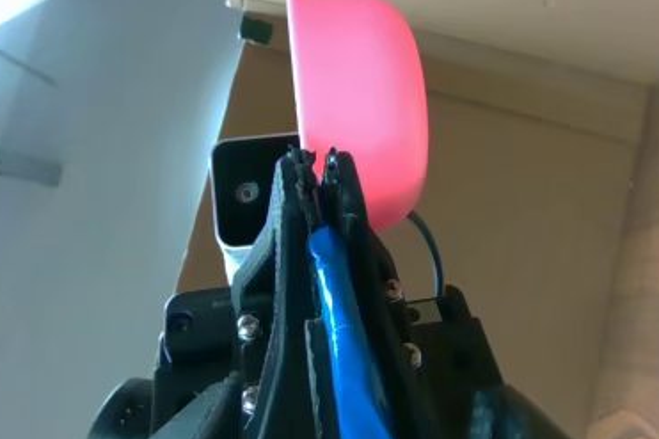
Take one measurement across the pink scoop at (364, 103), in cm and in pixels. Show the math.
True span: about 3.4 cm
Edges: (297, 110), (426, 97)
Apparent span = sqrt((426 - 297)^2 + (110 - 97)^2) = 130 px
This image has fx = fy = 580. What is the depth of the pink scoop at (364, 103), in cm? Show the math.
Distance = focal length * true span / apparent span = 580 * 3.4 / 130 = 15.2 cm
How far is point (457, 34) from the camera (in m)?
1.015
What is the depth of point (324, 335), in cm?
11.3
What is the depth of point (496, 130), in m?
1.006
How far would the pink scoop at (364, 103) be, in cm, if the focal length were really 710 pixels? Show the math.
Distance = focal length * true span / apparent span = 710 * 3.4 / 130 = 18.6 cm
